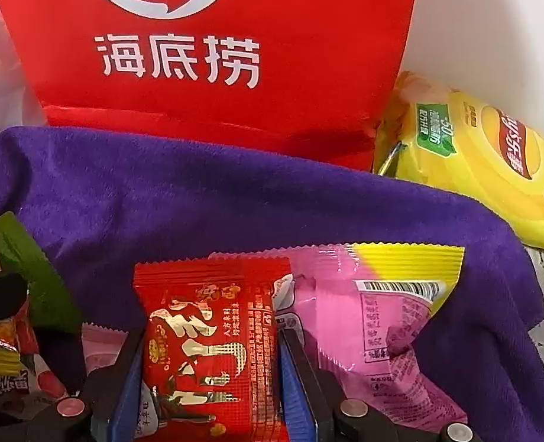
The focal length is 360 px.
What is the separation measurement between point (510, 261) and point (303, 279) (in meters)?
0.12

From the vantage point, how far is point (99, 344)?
0.456ft

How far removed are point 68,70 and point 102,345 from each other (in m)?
0.16

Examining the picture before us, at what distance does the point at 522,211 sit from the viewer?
0.659 ft

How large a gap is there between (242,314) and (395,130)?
163mm

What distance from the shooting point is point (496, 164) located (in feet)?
0.68

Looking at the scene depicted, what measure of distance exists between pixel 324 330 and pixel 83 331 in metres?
0.11

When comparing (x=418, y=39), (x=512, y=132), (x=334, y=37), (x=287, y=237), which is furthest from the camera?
(x=418, y=39)

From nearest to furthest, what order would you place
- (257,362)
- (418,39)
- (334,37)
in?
1. (257,362)
2. (334,37)
3. (418,39)

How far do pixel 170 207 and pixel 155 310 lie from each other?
0.11 meters

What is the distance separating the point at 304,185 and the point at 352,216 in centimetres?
3.2

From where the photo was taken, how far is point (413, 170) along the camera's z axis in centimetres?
20.4

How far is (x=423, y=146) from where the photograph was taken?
204 millimetres

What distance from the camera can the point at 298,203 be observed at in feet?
0.68

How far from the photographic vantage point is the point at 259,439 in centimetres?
8.9

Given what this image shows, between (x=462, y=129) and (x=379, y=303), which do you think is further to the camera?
(x=462, y=129)

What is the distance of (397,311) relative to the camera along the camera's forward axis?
116mm

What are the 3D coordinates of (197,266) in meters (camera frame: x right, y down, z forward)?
(-0.025, 0.016, 0.123)

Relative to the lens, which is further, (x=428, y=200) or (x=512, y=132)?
(x=512, y=132)

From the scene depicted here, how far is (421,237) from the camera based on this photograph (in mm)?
194

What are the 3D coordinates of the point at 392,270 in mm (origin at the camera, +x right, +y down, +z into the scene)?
(45, 18, 129)

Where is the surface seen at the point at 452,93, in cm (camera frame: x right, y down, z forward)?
(13.9, -9.7, 23.9)

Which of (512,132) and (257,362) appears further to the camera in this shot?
(512,132)
